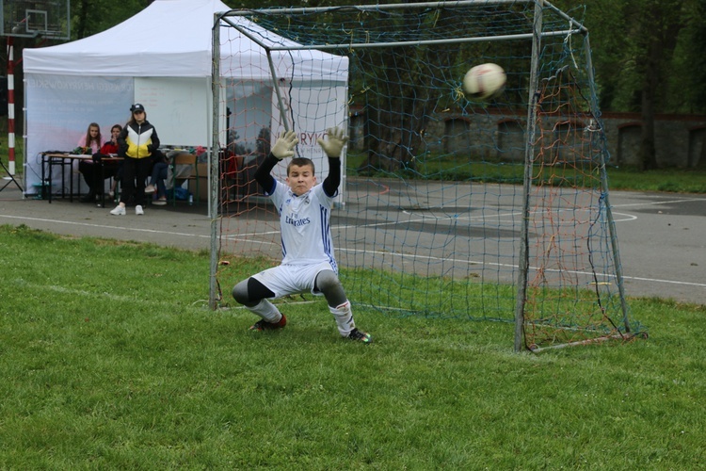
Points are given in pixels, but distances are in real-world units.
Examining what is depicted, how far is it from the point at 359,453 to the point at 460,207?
14.9 meters

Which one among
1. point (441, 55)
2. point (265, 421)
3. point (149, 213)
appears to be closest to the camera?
point (265, 421)

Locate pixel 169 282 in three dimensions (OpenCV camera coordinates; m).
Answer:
(-1.93, 0.49, 9.20)

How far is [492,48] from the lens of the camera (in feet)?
98.5

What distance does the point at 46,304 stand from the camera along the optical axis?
768 centimetres

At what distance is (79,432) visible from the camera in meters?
4.59

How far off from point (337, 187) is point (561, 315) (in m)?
2.69

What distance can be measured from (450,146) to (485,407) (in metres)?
22.8

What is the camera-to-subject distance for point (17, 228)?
12.6 m

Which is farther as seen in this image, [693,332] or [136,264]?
[136,264]

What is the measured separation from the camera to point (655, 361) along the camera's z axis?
650cm

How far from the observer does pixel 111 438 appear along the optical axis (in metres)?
4.57

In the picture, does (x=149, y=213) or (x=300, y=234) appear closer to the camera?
(x=300, y=234)

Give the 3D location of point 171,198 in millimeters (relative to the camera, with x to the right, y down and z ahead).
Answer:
(-3843, -789, 18469)

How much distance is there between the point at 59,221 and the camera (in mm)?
14586

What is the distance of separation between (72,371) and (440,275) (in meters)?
5.49

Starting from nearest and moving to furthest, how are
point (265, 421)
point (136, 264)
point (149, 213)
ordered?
point (265, 421)
point (136, 264)
point (149, 213)

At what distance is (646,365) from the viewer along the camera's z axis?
6.41 m

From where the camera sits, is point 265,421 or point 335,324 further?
point 335,324

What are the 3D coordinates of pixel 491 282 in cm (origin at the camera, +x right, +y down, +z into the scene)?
(160, 54, 1002)

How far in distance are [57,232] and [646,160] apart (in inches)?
1163

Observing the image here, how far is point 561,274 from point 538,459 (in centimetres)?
595

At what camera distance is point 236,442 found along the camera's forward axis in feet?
14.9
